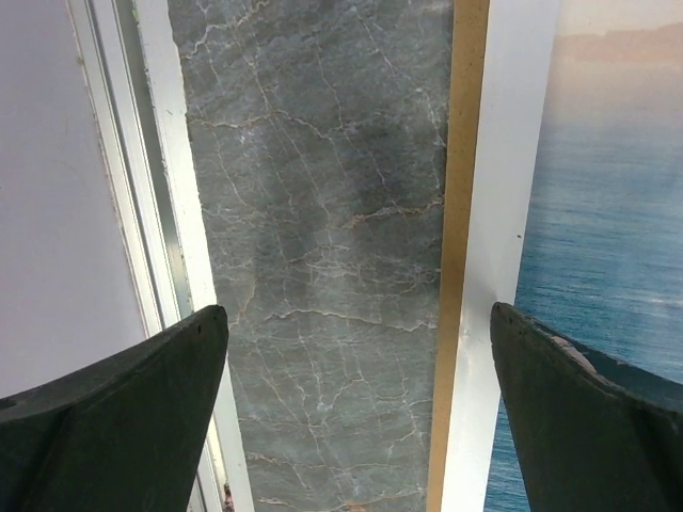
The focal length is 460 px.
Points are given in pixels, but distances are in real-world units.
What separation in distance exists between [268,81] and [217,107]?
2.1 centimetres

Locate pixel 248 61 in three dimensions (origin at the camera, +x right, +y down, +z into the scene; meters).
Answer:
(-0.029, -0.061, 0.147)

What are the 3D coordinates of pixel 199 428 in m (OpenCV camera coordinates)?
(-0.037, 0.046, 0.123)

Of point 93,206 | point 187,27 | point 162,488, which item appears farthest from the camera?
point 93,206

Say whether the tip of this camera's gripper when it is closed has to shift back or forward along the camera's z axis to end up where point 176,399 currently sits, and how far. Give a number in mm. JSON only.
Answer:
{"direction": "back", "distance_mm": 40}

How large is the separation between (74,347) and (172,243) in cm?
7.5

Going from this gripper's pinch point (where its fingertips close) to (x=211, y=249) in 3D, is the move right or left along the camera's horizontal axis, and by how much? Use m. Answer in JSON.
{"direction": "left", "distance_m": 0.055}

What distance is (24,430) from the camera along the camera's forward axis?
0.06 metres

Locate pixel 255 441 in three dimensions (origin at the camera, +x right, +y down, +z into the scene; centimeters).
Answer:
(-3.9, 8.4, 21.0)

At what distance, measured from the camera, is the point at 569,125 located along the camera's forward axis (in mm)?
125

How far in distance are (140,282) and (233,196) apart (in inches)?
4.59

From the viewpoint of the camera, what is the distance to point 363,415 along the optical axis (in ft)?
0.61

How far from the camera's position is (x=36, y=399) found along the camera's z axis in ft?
0.26

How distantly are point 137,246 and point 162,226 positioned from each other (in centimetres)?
4.4

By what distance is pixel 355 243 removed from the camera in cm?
15.8

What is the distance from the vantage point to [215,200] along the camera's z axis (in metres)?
0.17

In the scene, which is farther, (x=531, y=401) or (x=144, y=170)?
(x=144, y=170)

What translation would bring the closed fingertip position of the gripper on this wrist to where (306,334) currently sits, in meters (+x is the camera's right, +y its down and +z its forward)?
(-0.019, 0.011, 0.030)

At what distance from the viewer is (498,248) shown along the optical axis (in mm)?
143

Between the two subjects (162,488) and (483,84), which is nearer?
(162,488)

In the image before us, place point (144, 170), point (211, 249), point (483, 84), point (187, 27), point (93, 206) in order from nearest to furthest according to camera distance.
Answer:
point (483, 84) → point (187, 27) → point (211, 249) → point (144, 170) → point (93, 206)

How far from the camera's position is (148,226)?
0.23 metres

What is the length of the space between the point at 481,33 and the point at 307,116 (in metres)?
0.06

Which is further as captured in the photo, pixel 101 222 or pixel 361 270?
pixel 101 222

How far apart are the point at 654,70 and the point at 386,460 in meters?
0.17

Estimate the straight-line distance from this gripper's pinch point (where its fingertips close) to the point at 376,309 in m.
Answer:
0.02

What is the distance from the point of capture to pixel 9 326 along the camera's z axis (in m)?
0.20
